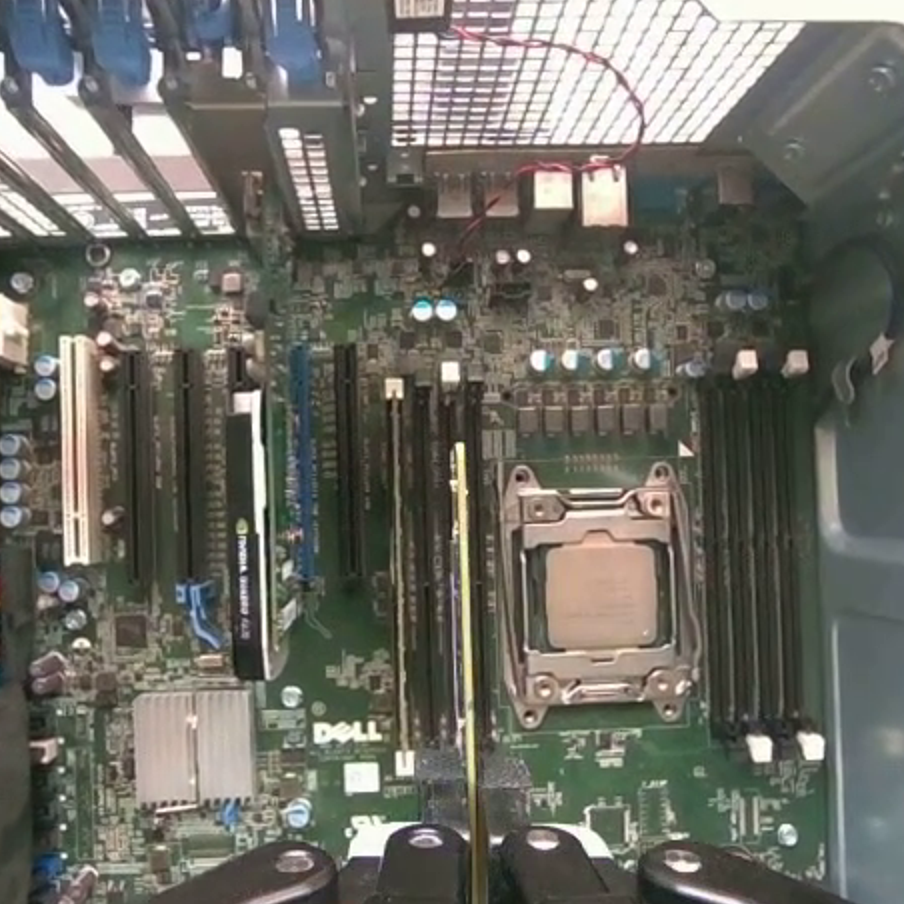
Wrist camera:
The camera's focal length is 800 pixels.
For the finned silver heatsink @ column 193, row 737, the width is 45 millimetres.
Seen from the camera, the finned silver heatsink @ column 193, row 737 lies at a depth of 299 millimetres.
